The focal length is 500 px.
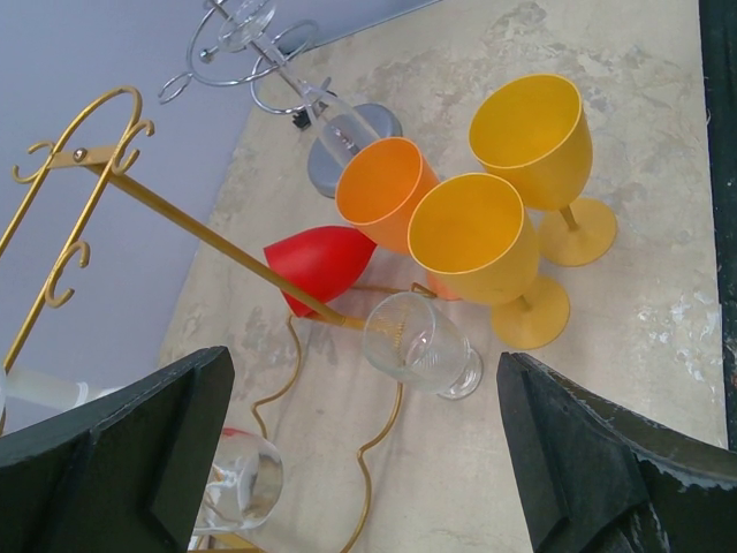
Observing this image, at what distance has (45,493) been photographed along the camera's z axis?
0.07 meters

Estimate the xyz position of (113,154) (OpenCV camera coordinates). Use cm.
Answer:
(-14.1, -6.7, 28.0)

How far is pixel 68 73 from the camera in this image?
2.193ft

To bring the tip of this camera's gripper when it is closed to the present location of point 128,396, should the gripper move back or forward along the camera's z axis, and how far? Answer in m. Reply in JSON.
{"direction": "back", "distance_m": 0.046}

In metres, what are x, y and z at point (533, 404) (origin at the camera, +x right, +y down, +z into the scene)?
(0.038, 0.029, 0.111)

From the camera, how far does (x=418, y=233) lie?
1.195 ft

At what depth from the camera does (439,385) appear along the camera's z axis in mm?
414

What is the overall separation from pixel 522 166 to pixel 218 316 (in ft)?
1.67

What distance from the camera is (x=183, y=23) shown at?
32.22 inches

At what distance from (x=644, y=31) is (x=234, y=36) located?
16.99 inches

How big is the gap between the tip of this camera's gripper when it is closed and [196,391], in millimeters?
48

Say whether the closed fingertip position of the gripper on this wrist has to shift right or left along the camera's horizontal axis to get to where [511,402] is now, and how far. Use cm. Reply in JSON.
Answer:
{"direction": "right", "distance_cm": 4.0}

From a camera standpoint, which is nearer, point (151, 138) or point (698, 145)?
point (698, 145)

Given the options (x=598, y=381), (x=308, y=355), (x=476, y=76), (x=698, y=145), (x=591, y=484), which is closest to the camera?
(x=591, y=484)

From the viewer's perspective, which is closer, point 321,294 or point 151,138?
point 321,294

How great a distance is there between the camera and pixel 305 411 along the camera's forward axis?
54.9cm

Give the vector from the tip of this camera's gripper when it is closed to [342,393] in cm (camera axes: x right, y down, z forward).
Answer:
(-2.6, 10.0, 38.5)

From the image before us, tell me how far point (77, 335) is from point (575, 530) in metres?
0.71

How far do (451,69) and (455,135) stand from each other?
12.1 cm

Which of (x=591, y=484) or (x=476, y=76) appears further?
(x=476, y=76)

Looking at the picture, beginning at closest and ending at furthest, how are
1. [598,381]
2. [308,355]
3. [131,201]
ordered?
[598,381] < [308,355] < [131,201]

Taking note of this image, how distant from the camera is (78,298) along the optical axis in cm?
66.7

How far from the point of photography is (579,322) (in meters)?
0.43

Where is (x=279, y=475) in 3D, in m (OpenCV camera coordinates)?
(-0.059, 0.132, 0.330)

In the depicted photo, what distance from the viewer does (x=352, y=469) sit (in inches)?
19.21

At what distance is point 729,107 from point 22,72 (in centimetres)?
78.9

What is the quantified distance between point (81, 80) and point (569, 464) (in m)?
0.79
